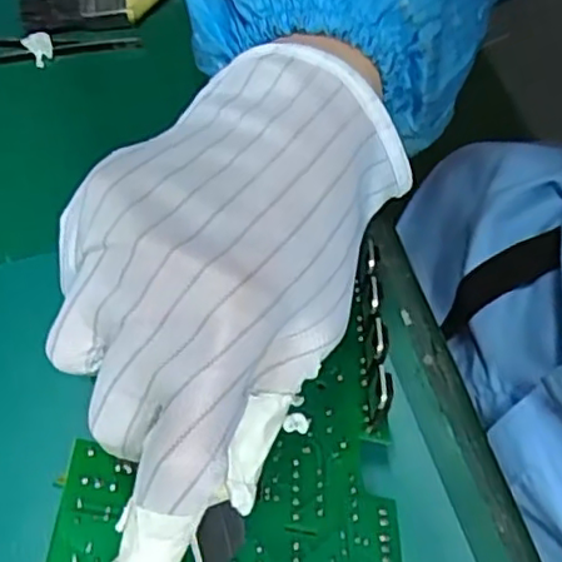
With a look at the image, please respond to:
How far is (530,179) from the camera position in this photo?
43.3 cm

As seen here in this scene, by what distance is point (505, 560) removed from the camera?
0.315 metres

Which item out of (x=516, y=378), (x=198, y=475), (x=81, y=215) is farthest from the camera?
(x=516, y=378)

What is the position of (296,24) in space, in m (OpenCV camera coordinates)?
(0.005, -0.091, 0.260)

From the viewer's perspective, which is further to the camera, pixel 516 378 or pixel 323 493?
pixel 516 378

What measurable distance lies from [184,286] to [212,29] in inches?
5.03

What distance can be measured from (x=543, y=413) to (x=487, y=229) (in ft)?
0.358

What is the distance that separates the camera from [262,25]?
26.7 cm

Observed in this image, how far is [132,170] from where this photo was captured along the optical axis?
0.226 meters

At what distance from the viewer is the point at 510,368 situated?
401 mm

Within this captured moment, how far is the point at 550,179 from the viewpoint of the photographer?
0.426 m

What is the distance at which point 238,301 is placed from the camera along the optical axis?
0.675 feet

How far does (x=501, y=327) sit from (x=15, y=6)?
0.327 metres

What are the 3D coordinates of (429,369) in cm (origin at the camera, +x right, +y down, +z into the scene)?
(6.6, 3.9, 34.4)

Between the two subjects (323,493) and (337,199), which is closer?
(337,199)

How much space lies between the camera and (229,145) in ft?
0.766

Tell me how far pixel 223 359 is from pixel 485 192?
29.9 centimetres

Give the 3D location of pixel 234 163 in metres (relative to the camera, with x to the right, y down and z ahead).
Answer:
(-0.015, -0.037, 0.229)

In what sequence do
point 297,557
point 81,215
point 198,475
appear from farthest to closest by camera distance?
point 297,557, point 81,215, point 198,475

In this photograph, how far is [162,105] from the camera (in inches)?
17.60

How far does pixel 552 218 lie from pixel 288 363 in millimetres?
254

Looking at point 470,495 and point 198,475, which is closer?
point 198,475

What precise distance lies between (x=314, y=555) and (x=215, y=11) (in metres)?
0.201
